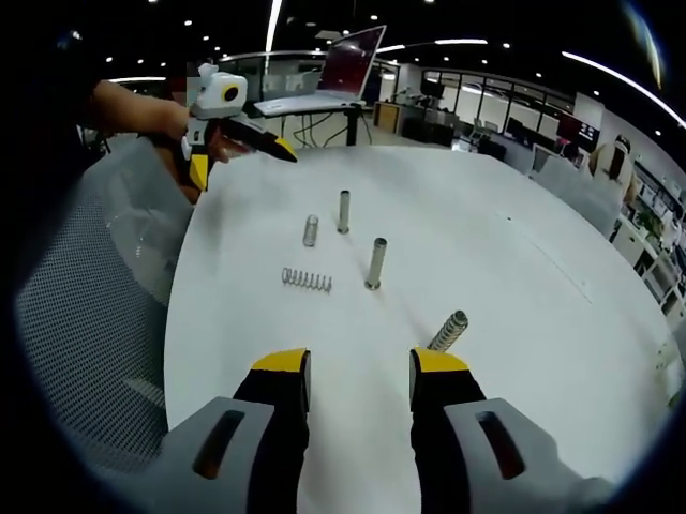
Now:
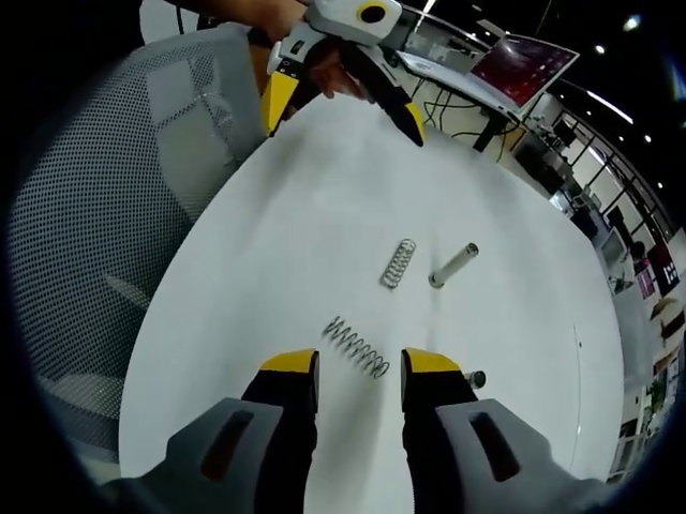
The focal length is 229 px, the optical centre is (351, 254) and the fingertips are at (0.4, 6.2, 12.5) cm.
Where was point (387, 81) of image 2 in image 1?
[257, 133]
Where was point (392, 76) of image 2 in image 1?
[259, 127]
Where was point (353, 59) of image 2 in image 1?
[230, 128]
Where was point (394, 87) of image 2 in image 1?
[263, 134]
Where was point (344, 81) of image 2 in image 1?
[231, 146]
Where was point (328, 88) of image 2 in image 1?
[222, 156]
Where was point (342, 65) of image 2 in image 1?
[225, 136]
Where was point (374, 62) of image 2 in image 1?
[244, 124]
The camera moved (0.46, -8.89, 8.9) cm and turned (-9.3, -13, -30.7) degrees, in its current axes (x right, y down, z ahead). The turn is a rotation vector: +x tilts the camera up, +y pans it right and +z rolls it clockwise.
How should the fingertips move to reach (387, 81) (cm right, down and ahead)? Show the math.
Same point in image 1: (257, 133)
Lens distortion: too large to triangulate
Depth ≈ 17.9 cm
Right of the camera ≈ 3.6 cm
Down from the camera ≈ -17.3 cm
Offset = (right, down, depth) - fingertips = (3.6, -17.3, 17.9) - (0.4, 6.2, 12.5) = (3.2, -23.5, 5.4) cm
Would the fingertips close on that exact spot? no
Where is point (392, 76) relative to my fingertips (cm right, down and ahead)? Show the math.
Same point in image 1: (259, 127)
Lens distortion: too large to triangulate
Depth ≈ 17.8 cm
Right of the camera ≈ 4.2 cm
Down from the camera ≈ -18.1 cm
Offset = (right, down, depth) - fingertips = (4.2, -18.1, 17.8) - (0.4, 6.2, 12.5) = (3.8, -24.3, 5.3) cm
Would the fingertips close on that exact spot? no
